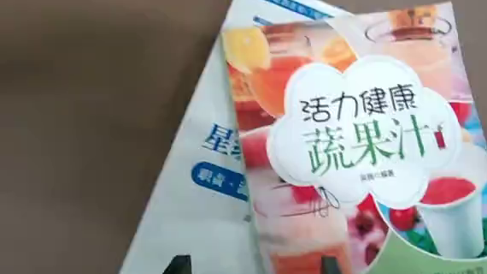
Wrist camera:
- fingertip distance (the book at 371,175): 4.4 in
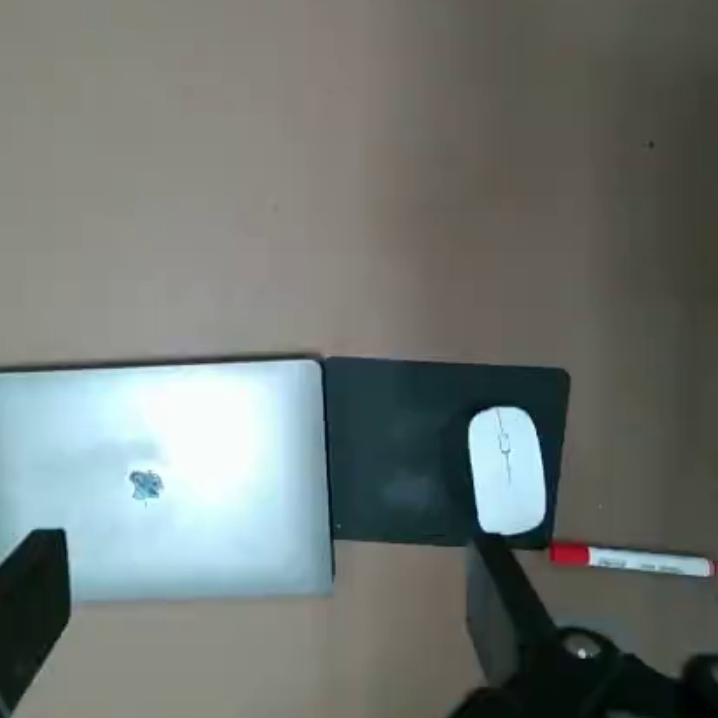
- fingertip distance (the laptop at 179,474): 17.3 in
